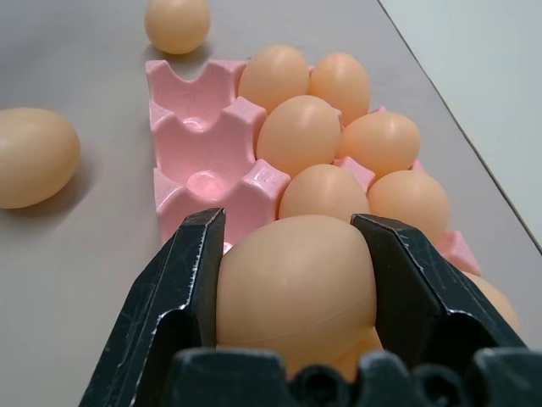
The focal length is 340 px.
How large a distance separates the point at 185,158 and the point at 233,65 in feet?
0.21

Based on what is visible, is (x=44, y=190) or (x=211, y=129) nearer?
(x=44, y=190)

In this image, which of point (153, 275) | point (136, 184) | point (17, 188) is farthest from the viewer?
point (136, 184)

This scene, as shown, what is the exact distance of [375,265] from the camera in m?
0.08

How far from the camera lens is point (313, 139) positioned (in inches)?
6.21

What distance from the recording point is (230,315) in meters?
0.07

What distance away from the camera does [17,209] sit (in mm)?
151

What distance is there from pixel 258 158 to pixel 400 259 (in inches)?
4.06

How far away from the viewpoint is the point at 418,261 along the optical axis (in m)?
0.07

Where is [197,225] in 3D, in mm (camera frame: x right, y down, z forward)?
(-17, 5, 81)

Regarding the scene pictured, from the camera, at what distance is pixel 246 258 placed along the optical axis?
0.261 ft

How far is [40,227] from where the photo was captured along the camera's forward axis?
0.15 meters

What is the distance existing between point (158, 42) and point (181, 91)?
0.05m

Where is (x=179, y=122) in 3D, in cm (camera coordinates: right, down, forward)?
(-4.3, -4.0, 16.7)

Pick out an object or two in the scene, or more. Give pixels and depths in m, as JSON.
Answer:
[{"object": "pale tan egg", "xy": [297, 285], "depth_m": 0.073}]

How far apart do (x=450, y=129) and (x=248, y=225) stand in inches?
8.21

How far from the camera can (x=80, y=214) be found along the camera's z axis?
0.516 ft
